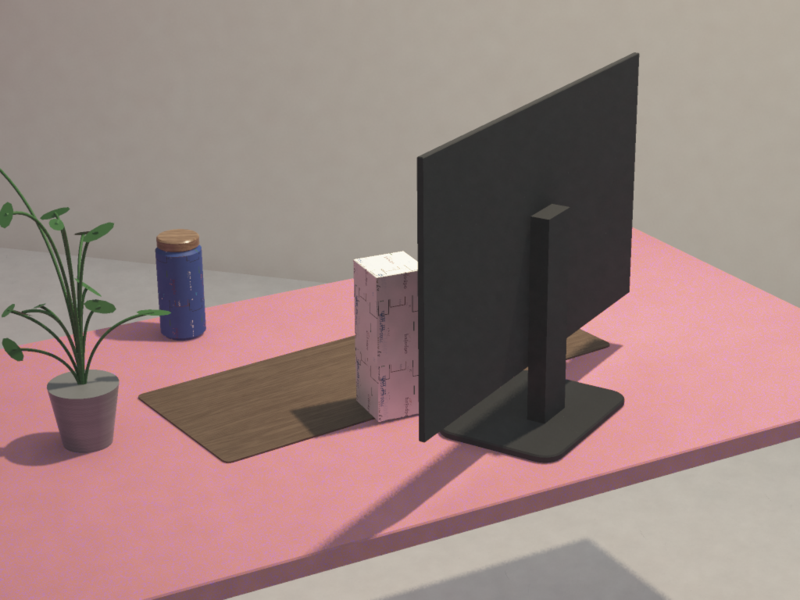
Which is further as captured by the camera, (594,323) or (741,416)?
(594,323)

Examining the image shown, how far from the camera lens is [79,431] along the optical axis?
2109mm

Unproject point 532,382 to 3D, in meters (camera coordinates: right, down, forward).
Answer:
(0.165, 0.103, 2.155)

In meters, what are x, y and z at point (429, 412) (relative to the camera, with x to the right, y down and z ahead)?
(0.033, 0.127, 1.956)

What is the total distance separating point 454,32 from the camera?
4.538 m

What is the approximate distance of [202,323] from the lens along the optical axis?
2.458 meters

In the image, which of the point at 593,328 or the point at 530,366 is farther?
the point at 593,328

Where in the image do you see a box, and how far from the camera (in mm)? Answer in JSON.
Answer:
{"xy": [387, 334], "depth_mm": 2154}

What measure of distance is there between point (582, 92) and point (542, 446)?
1.442ft

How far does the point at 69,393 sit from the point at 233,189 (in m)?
2.844

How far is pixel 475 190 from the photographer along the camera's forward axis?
195.0 centimetres

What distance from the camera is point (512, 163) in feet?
6.609

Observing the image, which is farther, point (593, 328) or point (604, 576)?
point (604, 576)

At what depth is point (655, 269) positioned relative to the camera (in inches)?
106.31

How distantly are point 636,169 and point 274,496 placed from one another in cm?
267.5

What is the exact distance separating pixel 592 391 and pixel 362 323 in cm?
31.9

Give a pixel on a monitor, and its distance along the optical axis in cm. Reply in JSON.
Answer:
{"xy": [524, 266], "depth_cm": 209.3}

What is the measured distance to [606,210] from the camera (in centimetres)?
227.0

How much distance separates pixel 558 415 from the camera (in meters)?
2.189
